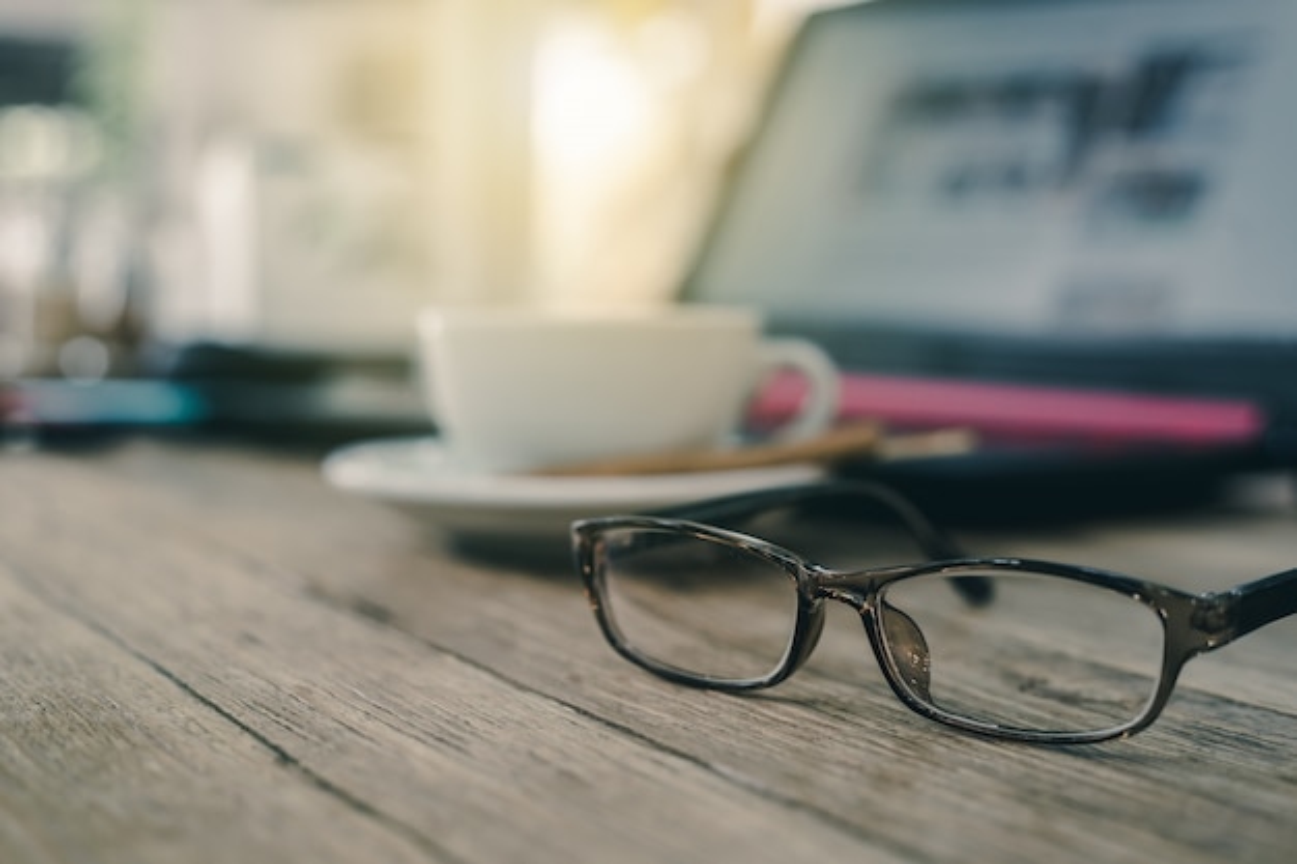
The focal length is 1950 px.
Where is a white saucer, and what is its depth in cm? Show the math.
Pixel: (521, 496)
Endpoints: (326, 475), (819, 475)
Size in the image = 819 - 326 = 493 px
Actual size ≈ 12.3 cm
Depth = focal length · actual size / size in the image = 1950 · 12.3 / 493 = 48.7 cm
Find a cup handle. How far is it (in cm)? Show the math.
Pixel: (813, 380)
Endpoints: (788, 338), (819, 432)
Size in the image = √((819 - 788)² + (432 - 338)²) = 99 px
Actual size ≈ 2.9 cm
Depth = focal length · actual size / size in the image = 1950 · 2.9 / 99 = 57.1 cm
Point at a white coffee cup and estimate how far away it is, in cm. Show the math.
Pixel: (606, 382)
Endpoints: (423, 386), (838, 378)
Size in the image = √((838 - 423)² + (386 - 378)²) = 415 px
Actual size ≈ 11.1 cm
Depth = focal length · actual size / size in the image = 1950 · 11.1 / 415 = 52.2 cm
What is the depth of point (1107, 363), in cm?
69.2
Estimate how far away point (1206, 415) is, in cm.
63.0
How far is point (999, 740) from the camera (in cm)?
37.1
